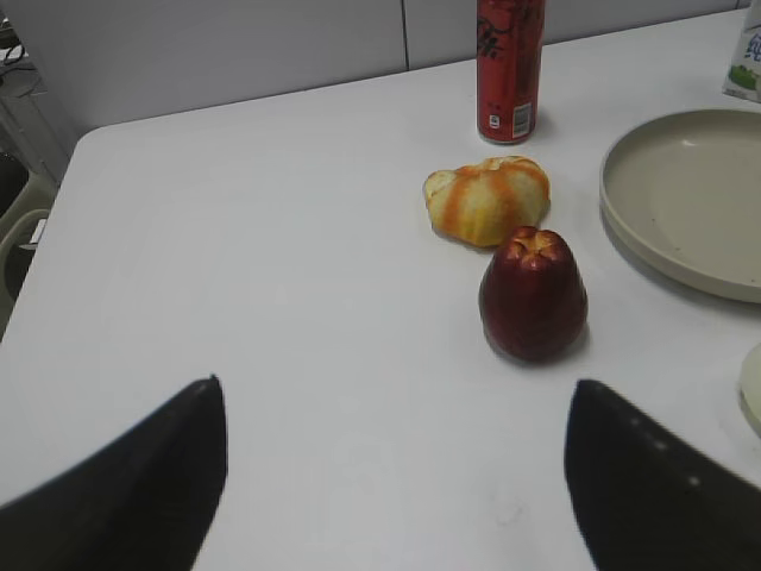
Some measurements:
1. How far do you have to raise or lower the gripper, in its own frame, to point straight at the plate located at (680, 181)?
35 millimetres down
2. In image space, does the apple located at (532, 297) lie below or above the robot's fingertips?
above
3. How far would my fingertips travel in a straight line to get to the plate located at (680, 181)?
about 445 millimetres
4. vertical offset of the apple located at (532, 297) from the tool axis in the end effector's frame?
69 millimetres down
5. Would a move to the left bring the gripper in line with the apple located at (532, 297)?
no
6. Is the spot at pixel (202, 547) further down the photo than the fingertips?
yes
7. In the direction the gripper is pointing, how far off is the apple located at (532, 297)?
about 215 millimetres
